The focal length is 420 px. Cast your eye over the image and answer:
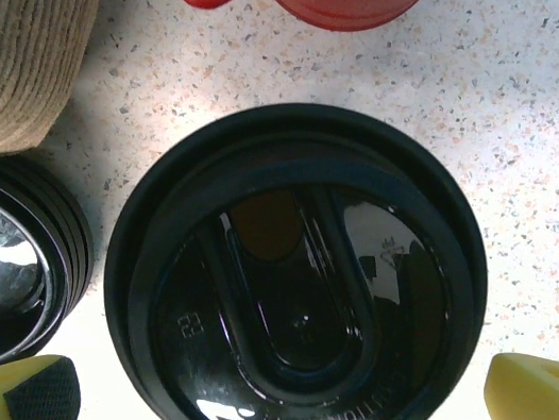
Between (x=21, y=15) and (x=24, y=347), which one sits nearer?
(x=21, y=15)

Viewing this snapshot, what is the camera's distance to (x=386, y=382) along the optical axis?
89mm

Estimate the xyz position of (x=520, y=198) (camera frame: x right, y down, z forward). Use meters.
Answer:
(0.119, -0.006, 0.206)

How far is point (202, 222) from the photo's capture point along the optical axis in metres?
0.078

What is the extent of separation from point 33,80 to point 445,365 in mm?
136

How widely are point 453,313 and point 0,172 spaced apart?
15.5 centimetres

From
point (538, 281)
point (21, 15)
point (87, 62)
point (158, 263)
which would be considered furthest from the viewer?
point (538, 281)

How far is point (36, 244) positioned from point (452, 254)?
0.457ft

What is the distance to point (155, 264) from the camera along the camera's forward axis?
0.080 meters

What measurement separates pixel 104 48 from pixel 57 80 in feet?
0.202

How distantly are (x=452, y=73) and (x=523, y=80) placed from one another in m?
0.034

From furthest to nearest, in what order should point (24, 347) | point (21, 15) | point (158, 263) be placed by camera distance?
point (24, 347) > point (21, 15) > point (158, 263)

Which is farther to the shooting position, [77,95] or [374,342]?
[77,95]

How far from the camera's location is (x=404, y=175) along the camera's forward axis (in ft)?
0.275

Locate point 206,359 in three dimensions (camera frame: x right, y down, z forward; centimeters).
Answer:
(-1.5, 3.2, 8.7)

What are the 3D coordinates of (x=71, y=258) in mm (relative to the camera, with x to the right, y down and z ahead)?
(-83, 19, 163)

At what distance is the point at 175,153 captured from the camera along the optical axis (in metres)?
0.090

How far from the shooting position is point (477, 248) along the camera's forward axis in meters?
0.089

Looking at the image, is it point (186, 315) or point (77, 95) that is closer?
point (186, 315)

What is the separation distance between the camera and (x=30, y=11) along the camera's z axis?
0.365 ft

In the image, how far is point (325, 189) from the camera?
7.8 cm

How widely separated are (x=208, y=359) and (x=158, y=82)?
145 millimetres

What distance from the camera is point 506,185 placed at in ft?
0.672
